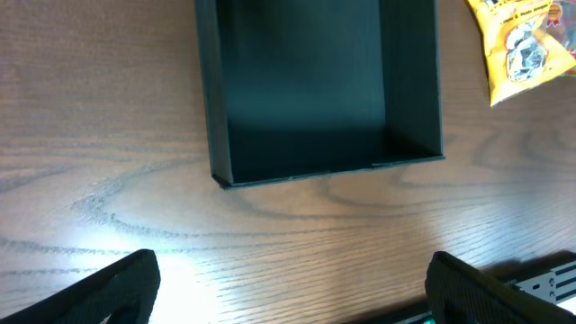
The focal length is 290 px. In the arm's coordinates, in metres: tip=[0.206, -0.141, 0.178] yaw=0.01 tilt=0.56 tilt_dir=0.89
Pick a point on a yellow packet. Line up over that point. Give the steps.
Yellow packet: pixel (528, 58)
Going straight down, the gripper lands at: (212, 191)
Error right in the image ≈ 0.377 m
Error up in the image ≈ 0.159 m
Image right, in the arm's axes = (cos(yaw), sin(yaw)) = (cos(0.01), sin(0.01)) = (1.000, 0.010)
Image up, in the arm's axes = (-sin(yaw), cos(yaw)) = (-0.010, 1.000)
Move = error right × image right + error up × image up = 0.377 × (1.000, 0.010) + 0.159 × (-0.010, 1.000) = (0.375, 0.163) m
Target = tip + move = (0.206, -0.141) + (0.375, 0.163) = (0.581, 0.022) m
Length of the move = √(0.375² + 0.163²) = 0.409 m
Lined up before moving (within 0.02 m)? 0.409 ≥ 0.02, so no
